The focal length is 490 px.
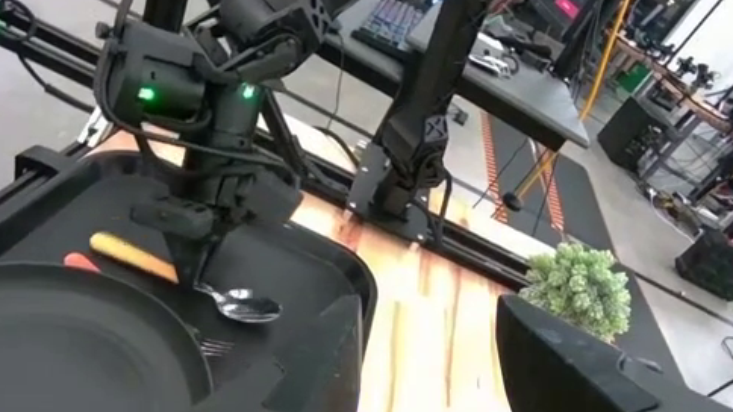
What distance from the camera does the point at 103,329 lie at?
41.2 centimetres

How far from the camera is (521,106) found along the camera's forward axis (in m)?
1.025

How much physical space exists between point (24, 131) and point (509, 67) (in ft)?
5.274

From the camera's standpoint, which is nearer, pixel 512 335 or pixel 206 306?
pixel 512 335

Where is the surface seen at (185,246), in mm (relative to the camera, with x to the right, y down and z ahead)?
(-169, 38, 465)

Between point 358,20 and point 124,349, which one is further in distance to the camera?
point 358,20

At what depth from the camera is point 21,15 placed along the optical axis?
2.267 ft

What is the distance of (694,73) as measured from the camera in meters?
4.507

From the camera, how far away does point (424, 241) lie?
2.339 ft

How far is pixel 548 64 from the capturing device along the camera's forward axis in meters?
1.320

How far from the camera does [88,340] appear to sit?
400 mm

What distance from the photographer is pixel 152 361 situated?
40.6 centimetres

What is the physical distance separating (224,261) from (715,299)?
11.707 feet

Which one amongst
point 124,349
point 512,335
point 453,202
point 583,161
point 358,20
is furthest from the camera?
point 583,161

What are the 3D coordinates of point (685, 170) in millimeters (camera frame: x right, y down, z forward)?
(2840, -318, 4208)

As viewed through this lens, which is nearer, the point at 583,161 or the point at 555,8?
the point at 555,8

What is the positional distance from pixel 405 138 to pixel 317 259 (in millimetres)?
196

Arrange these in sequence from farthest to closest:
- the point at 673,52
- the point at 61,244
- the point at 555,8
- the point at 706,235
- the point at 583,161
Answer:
1. the point at 673,52
2. the point at 583,161
3. the point at 706,235
4. the point at 555,8
5. the point at 61,244

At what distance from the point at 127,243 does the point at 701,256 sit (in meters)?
3.506

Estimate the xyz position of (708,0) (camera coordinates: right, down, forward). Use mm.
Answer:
(3354, -2014, 4689)

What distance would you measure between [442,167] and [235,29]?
36.1 centimetres

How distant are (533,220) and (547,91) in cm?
161.6

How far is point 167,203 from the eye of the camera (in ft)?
1.361
